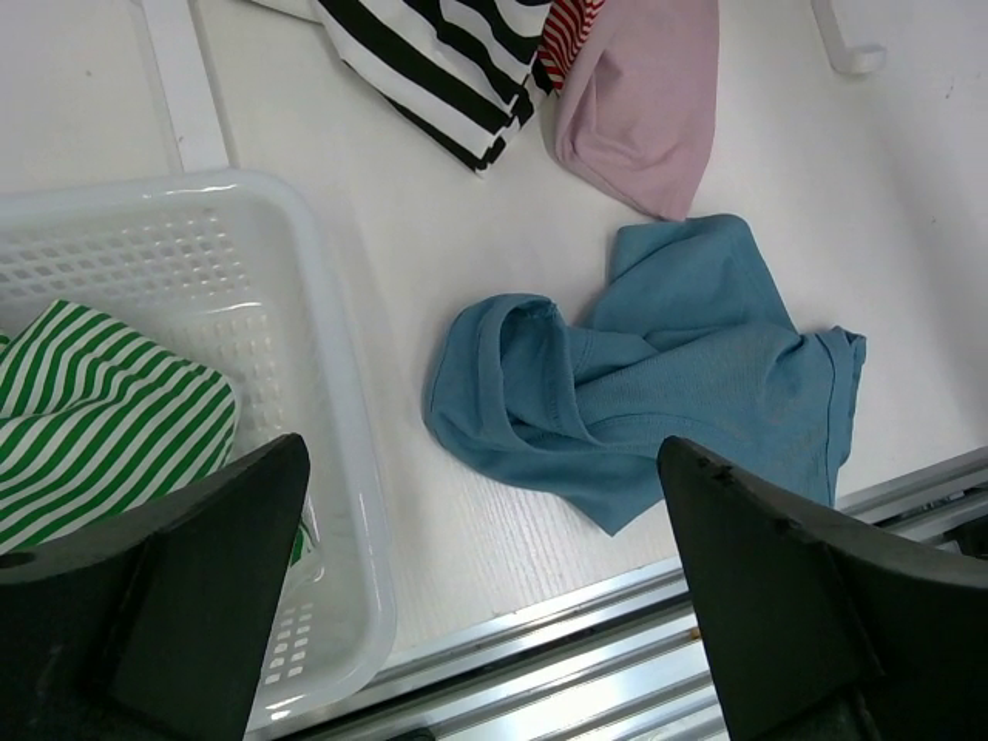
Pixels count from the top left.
Is the fingertip distance to the green-striped garment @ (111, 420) shorter than 7 in? (yes/no)
no

After going 20 in forward, am I still short of the fabric @ (636, 115)? (yes/no)
no

Would the gripper still be short of the blue cloth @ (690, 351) after advancing 12 in in the direction it points? (yes/no)
no

By how much, and which way, is the blue cloth off to the side of the gripper, in inches? Number only. Use signs: + is right.
5.0

What's the lateral misalignment of the fabric @ (636, 115) relative to the jaws, in inches? Number only. Positive means right.
4.1

